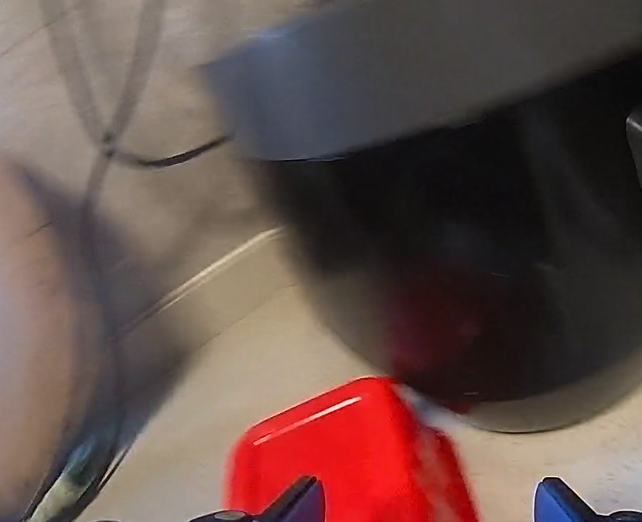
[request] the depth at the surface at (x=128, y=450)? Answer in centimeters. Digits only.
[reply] 46.8
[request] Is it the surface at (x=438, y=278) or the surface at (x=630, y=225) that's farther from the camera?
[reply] surface at (x=438, y=278)
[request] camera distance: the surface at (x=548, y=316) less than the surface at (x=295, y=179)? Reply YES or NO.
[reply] YES
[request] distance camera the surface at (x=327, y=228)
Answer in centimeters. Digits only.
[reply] 27.9
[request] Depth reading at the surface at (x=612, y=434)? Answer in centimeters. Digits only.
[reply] 25.2
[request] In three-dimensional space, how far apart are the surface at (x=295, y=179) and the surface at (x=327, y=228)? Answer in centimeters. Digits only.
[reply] 2.8
